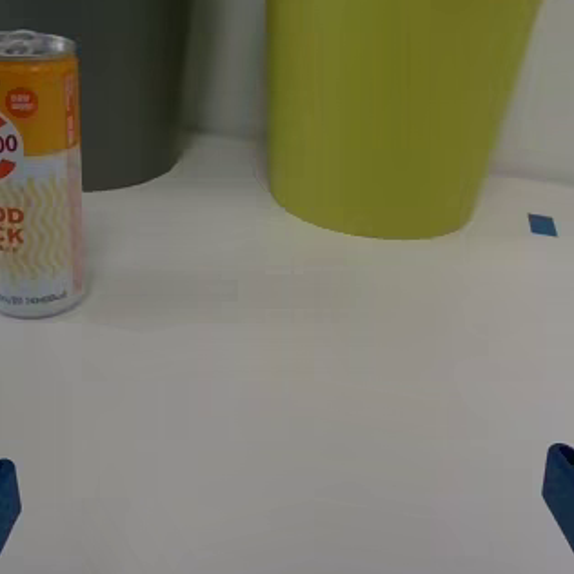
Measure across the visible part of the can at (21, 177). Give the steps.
True size ≈ 13.8 cm
Edge pixels: (14, 32), (28, 317)
Size in pixels = √((28 − 14)² + (317 − 32)²) = 285 px
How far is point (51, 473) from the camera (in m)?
0.27
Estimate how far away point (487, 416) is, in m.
0.33
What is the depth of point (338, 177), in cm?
47.4
